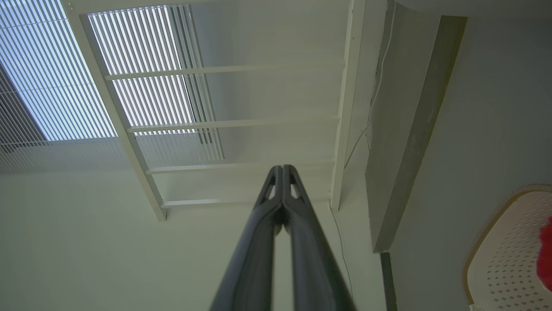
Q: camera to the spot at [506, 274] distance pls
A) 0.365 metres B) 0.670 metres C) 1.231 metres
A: A
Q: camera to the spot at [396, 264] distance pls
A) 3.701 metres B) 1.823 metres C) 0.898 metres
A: C
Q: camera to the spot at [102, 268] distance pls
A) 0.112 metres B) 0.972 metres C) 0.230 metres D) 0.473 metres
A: B
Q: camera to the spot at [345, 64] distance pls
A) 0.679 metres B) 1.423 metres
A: A
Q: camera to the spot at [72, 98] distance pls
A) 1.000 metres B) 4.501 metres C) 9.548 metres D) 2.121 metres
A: A
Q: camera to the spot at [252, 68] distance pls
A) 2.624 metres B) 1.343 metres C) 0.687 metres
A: C
